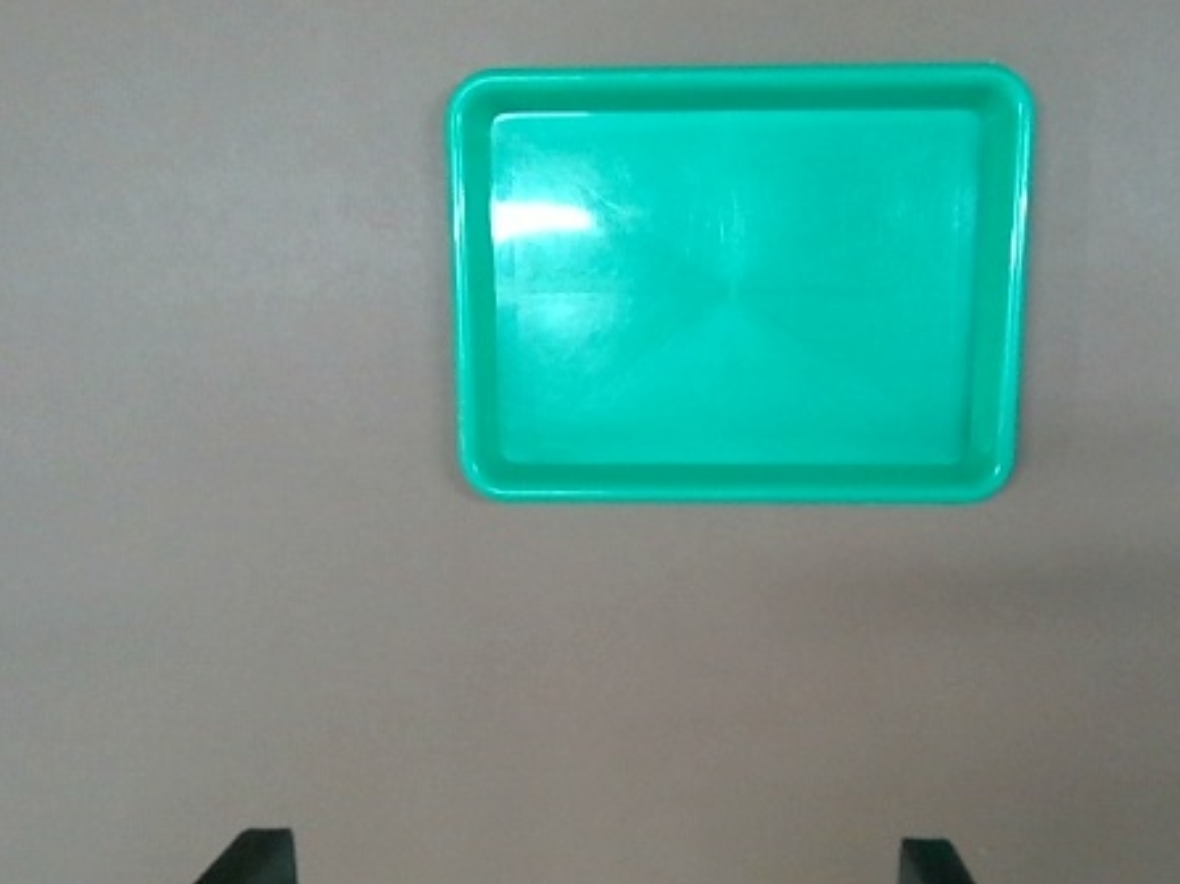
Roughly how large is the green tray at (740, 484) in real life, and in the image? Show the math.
Real span ≈ 33.9 cm
Edge pixels: (452, 283), (1025, 283)
Span in pixels = 1025 - 452 = 573 px
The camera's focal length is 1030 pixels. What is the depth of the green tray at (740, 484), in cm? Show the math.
Depth = focal length * real span / span in pixels = 1030 * 33.9 / 573 = 60.9 cm
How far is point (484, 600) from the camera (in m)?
0.673
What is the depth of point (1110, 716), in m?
0.676
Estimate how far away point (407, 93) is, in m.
0.610
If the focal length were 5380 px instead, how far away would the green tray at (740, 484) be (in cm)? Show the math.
Depth = focal length * real span / span in pixels = 5380 * 33.9 / 573 = 318.3 cm
